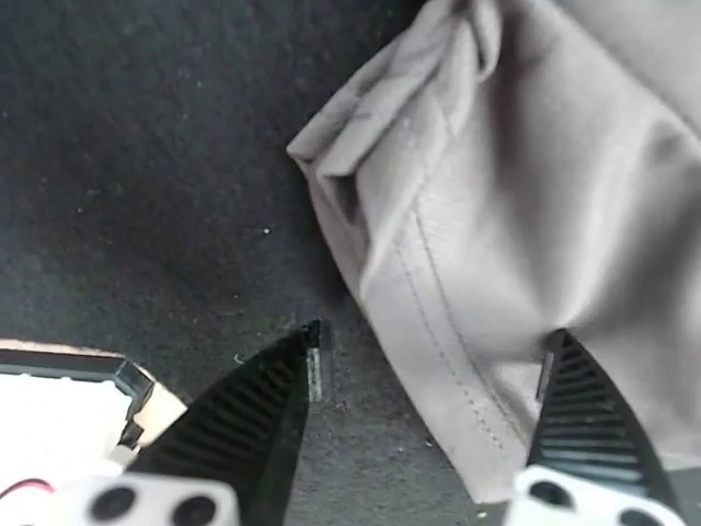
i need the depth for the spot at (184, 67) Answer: Approximately 123 mm.
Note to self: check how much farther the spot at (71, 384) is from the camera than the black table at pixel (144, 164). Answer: The spot at (71, 384) sits 41 mm further back.
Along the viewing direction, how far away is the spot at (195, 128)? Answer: Close to 130 mm.
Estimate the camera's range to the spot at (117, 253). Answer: Somewhere near 155 mm.
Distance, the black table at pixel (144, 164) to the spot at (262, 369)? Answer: That's roughly 68 mm.
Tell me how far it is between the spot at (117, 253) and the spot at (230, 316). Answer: About 40 mm, straight-line.
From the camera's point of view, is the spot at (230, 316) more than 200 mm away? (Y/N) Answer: N.
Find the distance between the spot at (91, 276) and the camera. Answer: About 161 mm.
